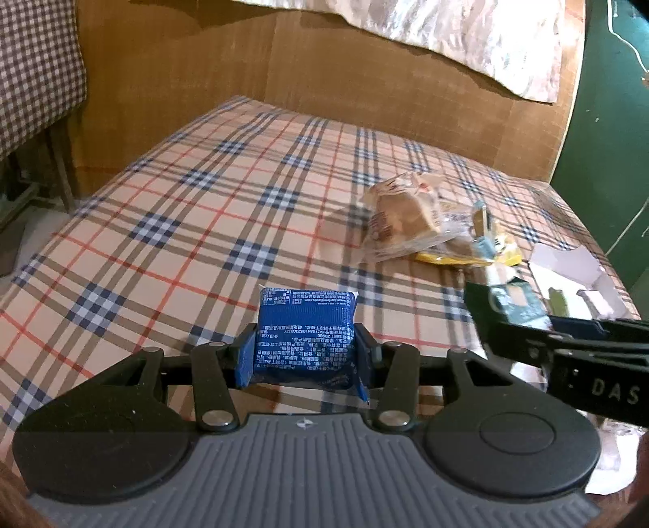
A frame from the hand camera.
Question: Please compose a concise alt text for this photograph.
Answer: A dark gripper reaches toward a small packaged item on a checked cloth, with other packages nearby.

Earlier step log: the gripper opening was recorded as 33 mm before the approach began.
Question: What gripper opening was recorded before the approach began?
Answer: The recorded gripper opening was 33 mm.

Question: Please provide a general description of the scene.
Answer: A gripper with dark jaws is positioned in front of a blue packet on a surface covered with plaid fabric. Several other packages and an open white box lie farther back on the right. Behind them are a brown panel with a pale, shiny cloth hanging over it and a dark green surface.

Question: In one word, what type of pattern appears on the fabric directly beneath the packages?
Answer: Plaid

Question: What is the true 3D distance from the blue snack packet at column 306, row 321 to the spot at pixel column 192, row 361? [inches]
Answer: 2.3

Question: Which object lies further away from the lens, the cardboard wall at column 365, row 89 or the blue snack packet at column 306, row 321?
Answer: cardboard wall

